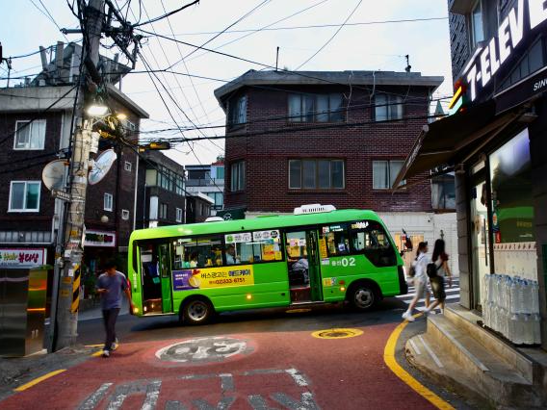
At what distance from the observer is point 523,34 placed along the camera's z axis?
5.73 metres

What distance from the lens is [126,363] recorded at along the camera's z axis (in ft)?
25.2

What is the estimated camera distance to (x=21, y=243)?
71.5 feet

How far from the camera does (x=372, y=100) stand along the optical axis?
833 inches

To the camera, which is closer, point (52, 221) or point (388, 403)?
point (388, 403)

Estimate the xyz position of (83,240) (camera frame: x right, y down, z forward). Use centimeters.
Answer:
(-426, 79, 1025)

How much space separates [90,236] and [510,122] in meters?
21.8

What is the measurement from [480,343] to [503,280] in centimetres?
102

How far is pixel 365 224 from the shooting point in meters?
12.2

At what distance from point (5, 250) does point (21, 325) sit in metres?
14.1

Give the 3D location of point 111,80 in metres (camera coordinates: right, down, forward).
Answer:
(-8.93, -6.87, 25.13)

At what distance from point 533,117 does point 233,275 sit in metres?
8.39

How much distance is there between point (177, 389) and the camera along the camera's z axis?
5862mm

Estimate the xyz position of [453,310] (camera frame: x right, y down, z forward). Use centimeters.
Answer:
(336, 197, 835)

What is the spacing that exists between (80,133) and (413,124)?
1560cm

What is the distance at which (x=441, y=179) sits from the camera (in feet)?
70.5

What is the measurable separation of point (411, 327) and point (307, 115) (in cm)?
1220

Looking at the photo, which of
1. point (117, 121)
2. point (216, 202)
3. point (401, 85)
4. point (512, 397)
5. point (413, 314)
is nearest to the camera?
point (512, 397)

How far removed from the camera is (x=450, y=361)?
6.18 metres

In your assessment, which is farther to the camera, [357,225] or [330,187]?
[330,187]

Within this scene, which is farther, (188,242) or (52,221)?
(52,221)

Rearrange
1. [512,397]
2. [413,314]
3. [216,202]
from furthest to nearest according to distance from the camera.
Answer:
1. [216,202]
2. [413,314]
3. [512,397]

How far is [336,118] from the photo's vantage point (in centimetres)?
2134
